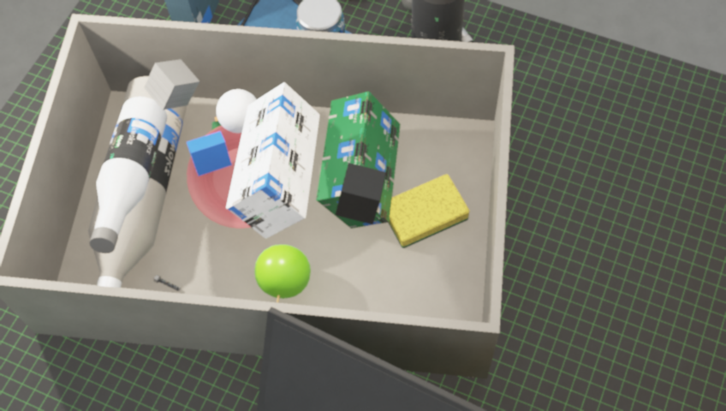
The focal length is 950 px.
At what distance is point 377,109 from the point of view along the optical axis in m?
1.305

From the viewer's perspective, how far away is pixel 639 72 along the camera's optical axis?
1425 millimetres

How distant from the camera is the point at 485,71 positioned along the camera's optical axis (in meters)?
1.286

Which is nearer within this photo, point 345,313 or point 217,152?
point 345,313

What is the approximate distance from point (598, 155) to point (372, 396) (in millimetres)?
529

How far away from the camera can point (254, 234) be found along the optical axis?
131.9cm

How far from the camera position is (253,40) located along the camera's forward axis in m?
1.285

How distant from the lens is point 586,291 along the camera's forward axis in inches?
49.83

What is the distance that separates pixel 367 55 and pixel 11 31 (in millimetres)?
1729

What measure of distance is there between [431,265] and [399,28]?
0.407m

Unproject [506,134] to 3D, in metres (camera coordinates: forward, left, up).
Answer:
(1.185, -0.179, 0.089)

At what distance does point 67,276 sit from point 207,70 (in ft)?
1.141

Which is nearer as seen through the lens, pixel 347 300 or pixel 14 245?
pixel 14 245

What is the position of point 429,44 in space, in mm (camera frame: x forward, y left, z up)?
(1253, -88, 213)

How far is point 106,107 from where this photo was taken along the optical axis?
142.6cm

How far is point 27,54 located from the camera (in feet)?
8.628
